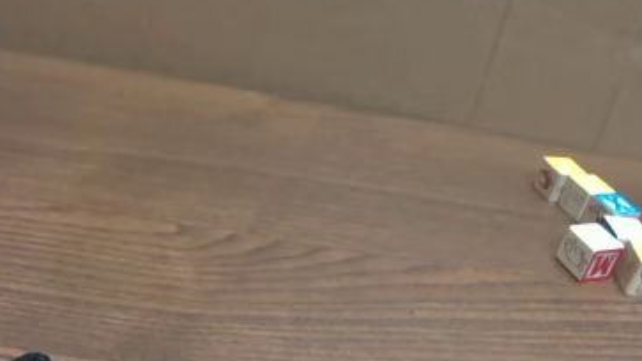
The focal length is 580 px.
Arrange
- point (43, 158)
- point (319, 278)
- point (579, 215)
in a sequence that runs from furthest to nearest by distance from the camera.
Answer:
1. point (579, 215)
2. point (43, 158)
3. point (319, 278)

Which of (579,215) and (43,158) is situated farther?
(579,215)

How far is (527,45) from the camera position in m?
0.57

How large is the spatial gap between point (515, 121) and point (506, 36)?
0.10m

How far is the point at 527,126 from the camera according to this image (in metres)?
0.62

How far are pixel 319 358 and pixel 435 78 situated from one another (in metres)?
0.37

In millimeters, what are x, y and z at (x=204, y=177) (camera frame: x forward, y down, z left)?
(453, -2, 90)

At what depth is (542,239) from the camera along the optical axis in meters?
0.45

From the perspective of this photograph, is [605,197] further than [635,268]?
Yes

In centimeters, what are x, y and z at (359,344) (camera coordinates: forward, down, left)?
(32.7, 9.4, -2.3)

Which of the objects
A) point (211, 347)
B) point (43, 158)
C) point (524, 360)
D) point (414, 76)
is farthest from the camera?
point (414, 76)

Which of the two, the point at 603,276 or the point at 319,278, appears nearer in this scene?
the point at 319,278

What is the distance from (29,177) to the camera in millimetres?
419

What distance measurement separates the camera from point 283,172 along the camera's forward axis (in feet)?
1.57

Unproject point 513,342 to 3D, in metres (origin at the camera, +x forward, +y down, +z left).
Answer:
(0.346, 0.100, -0.119)

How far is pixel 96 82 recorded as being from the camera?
22.54 inches

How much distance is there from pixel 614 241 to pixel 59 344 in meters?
0.36

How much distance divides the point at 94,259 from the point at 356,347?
16.8cm

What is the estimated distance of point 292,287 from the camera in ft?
1.18

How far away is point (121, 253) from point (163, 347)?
0.08 m

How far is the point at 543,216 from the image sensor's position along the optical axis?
0.48m

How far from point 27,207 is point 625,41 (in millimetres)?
557

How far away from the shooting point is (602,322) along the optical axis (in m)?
0.37
